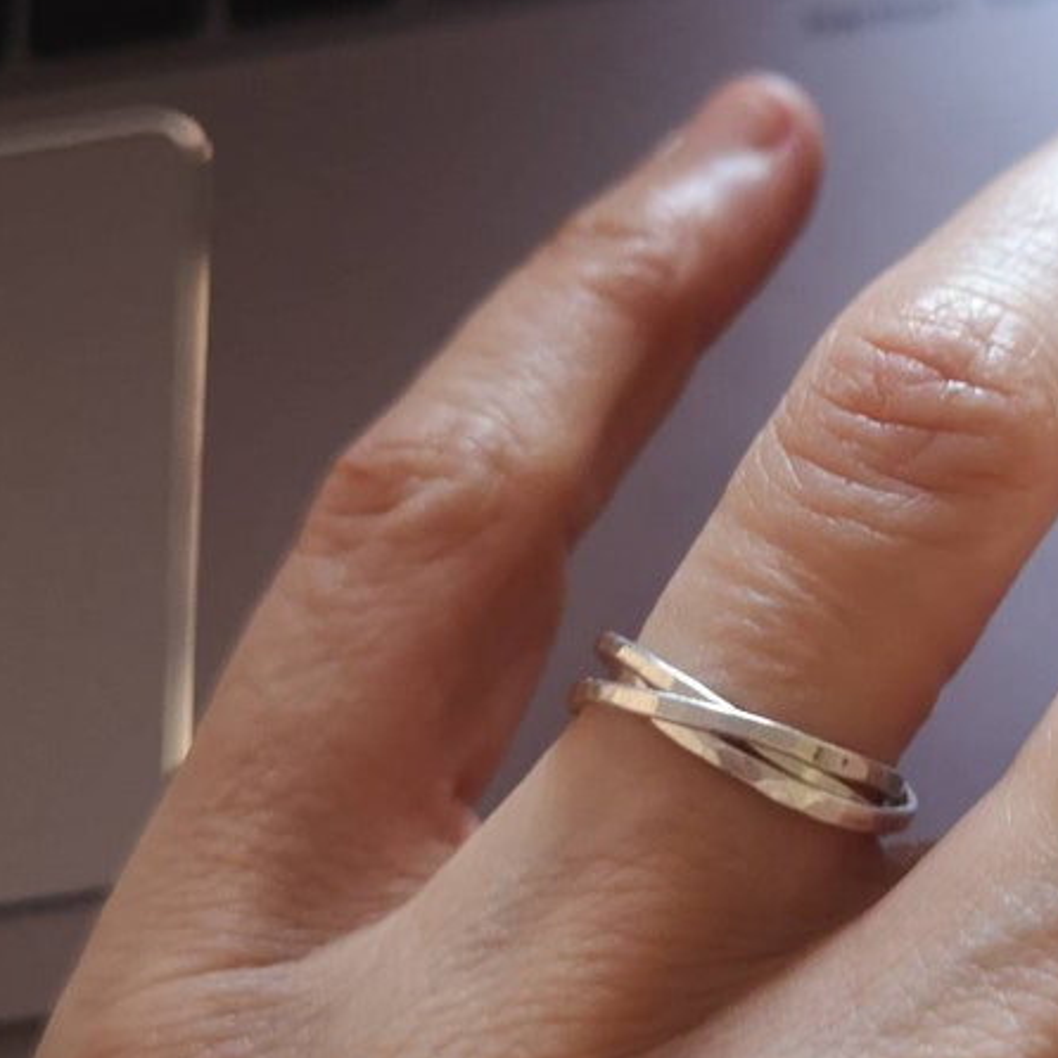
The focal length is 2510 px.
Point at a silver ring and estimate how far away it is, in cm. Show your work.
Position in the image: (753, 743)
Edges: (577, 682), (909, 819)
Span in the image = √((909 − 577)² + (819 − 682)²) = 359 px
Actual span ≈ 2.2 cm
Distance = focal length × actual span / span in the image = 2510 × 2.2 / 359 = 15.4 cm
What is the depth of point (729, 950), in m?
0.155
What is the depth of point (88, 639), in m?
0.181
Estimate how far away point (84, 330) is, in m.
0.195
